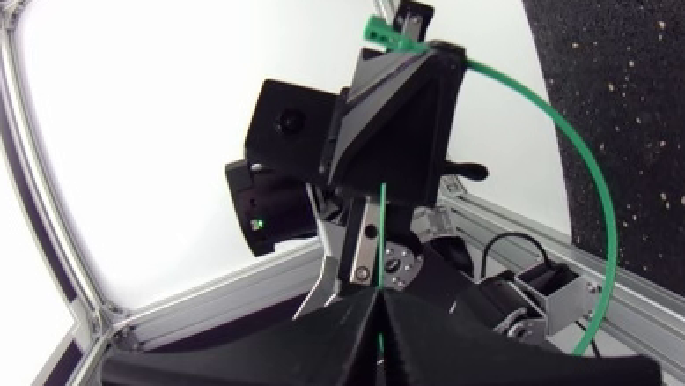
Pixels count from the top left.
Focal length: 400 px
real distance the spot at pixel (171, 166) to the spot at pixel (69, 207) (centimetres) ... 24.5
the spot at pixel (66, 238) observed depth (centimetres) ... 64.4
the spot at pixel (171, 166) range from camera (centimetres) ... 69.6
